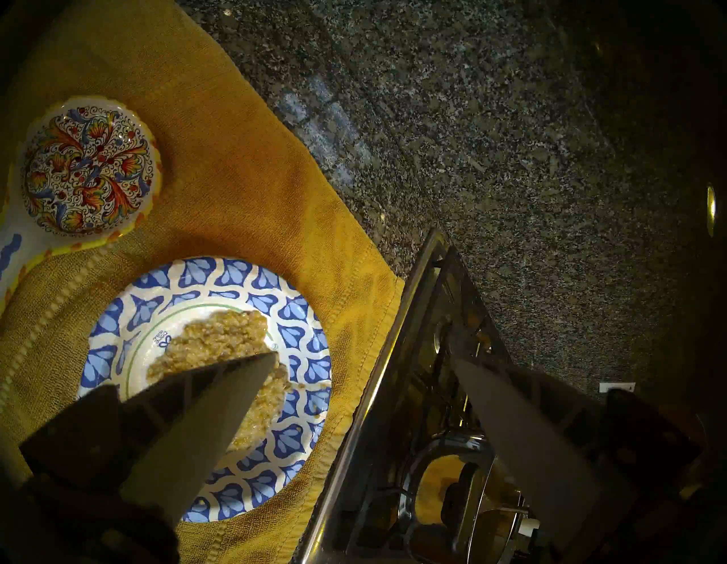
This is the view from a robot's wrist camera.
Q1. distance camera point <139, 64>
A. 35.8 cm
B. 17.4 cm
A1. B

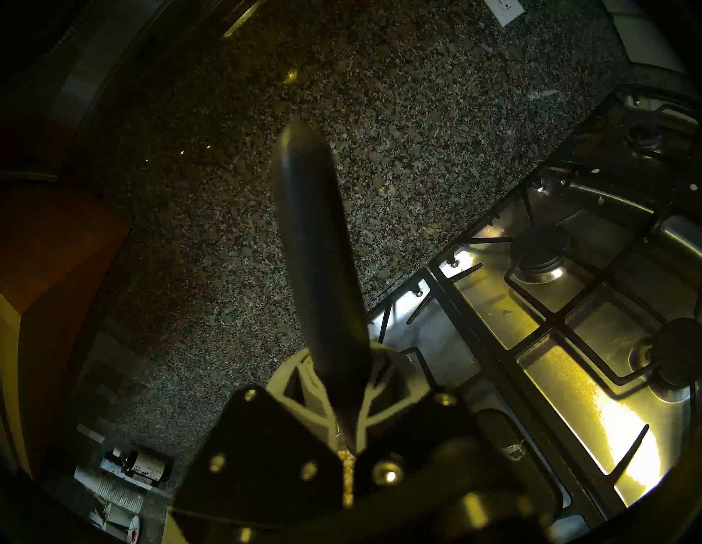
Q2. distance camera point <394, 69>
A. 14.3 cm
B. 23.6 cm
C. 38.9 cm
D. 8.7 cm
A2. C

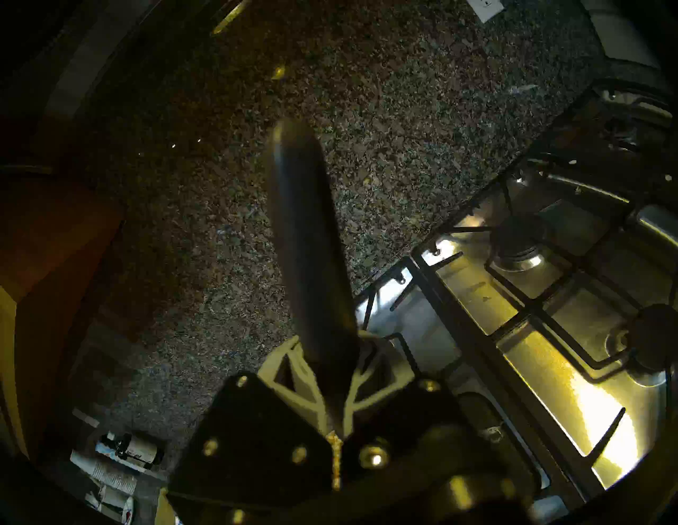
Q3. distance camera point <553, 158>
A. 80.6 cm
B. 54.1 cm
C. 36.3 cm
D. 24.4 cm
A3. C

